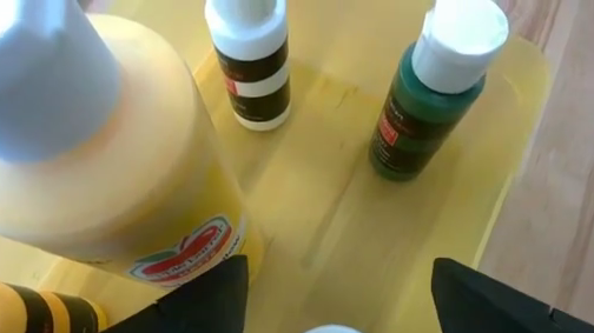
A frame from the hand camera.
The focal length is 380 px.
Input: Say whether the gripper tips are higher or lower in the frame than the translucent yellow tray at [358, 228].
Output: Lower
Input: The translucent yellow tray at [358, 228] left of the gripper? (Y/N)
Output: N
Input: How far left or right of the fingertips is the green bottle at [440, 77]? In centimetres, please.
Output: Right: 3.6 cm
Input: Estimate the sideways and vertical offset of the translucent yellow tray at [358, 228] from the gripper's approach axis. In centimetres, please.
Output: Right: 1.7 cm, down: 2.2 cm
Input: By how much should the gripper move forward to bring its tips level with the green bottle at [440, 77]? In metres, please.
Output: 0.045 m
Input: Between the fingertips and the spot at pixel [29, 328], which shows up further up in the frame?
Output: The fingertips
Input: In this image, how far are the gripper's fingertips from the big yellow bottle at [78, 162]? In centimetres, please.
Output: 7.3 cm
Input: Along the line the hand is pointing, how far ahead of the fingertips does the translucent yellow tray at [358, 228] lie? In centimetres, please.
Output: 9.5 cm
